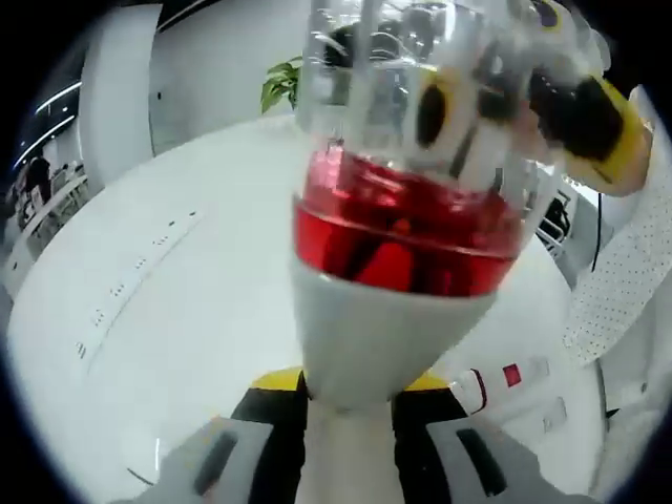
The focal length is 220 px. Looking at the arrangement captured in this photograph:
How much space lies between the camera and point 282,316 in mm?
155

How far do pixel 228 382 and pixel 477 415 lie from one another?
16.7 cm

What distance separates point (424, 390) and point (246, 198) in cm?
29.8

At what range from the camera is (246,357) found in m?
0.127

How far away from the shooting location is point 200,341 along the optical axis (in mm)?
127

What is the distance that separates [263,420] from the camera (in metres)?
0.062

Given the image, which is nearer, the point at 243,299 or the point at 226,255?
the point at 243,299

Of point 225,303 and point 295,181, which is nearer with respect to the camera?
point 225,303

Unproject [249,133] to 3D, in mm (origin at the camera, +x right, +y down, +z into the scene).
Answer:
(-352, -479, 649)

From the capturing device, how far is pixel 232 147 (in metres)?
0.494

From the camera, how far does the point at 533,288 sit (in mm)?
211

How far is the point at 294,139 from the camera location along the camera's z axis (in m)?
0.582

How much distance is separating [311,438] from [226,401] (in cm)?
5.6

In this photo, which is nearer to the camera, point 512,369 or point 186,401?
point 186,401

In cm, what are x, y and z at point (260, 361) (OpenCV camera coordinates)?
(-5.5, 6.2, 12.7)

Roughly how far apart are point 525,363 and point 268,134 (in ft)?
2.764

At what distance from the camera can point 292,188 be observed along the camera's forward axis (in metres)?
0.309

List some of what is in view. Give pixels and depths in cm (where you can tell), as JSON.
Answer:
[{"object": "potted plant", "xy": [281, 84], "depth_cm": 55.4}, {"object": "round white table", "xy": [179, 306], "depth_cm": 14.3}, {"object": "dotted sleeve", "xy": [620, 284]}, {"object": "white bottle", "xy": [368, 337]}, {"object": "clear cap", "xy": [421, 95]}]
